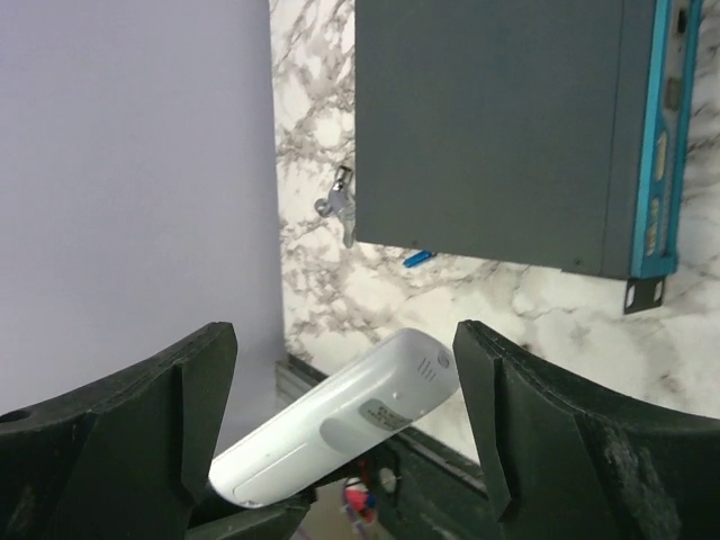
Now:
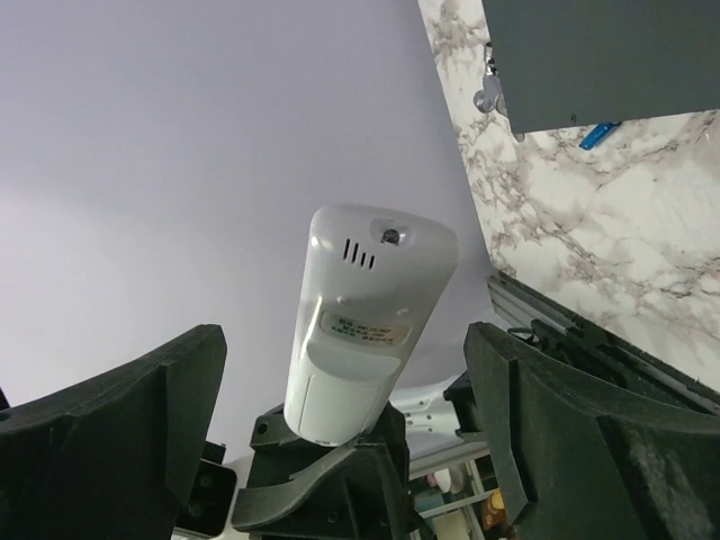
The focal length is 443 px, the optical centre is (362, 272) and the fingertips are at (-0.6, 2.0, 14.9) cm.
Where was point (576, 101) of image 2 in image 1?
[420, 232]
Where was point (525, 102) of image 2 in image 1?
[376, 221]
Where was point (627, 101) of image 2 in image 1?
[457, 241]
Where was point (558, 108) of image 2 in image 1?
[403, 233]
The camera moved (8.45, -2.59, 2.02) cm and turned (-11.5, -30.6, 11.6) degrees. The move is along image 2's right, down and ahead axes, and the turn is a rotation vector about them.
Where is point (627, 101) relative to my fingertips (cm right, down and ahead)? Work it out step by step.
In image 1: (457, 241)
Lens distortion: small
Corrected for the turn = (457, 241) rotated by (11.5, 30.6, -11.6) degrees = (759, 64)
Parallax in x = 759 − 627 = 132 px
Pixels from centre = 759 − 362 = 397 px
Depth = (focal length × move right − pixels from centre × move ahead) / parallax = (443 × 8.45 − 397 × 2.02) / 132 = (3743.35 − 801.94) / 132 = 2941.41 / 132 = 22.3 cm
Right of the camera ≈ 13.5 cm
Down from the camera ≈ -8.7 cm
From the fingertips = (right, down, depth) − fingertips = (13.5, -8.7, 22.3) − (-0.6, 2.0, 14.9) = (14.1, -10.7, 7.4) cm
Between the fingers? no
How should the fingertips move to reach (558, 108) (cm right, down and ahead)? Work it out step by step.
In image 1: (403, 233)
Lens distortion: small
Corrected for the turn = (403, 233) rotated by (11.5, 30.6, -11.6) degrees = (667, 80)
Parallax in x = 667 − 558 = 109 px
Pixels from centre = 667 − 362 = 305 px
Depth = (focal length × move right − pixels from centre × move ahead) / parallax = (443 × 8.45 − 305 × 2.02) / 109 = (3743.35 − 616.1) / 109 = 3127.25 / 109 = 28.7 cm
Right of the camera ≈ 12.8 cm
Down from the camera ≈ -10.7 cm
From the fingertips = (right, down, depth) − fingertips = (12.8, -10.7, 28.7) − (-0.6, 2.0, 14.9) = (13.4, -12.7, 13.8) cm
Between the fingers? no
